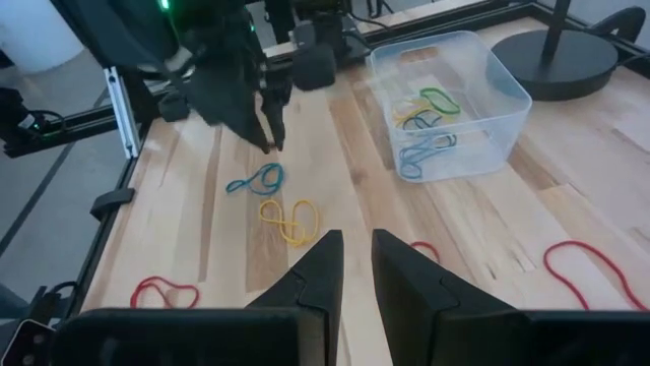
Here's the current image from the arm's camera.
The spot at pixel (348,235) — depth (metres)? 0.349
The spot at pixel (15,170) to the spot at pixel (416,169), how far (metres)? 2.857
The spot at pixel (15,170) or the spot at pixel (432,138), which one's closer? spot at pixel (432,138)
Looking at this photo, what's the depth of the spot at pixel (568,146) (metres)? 0.371
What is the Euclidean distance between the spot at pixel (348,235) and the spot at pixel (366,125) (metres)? 0.186
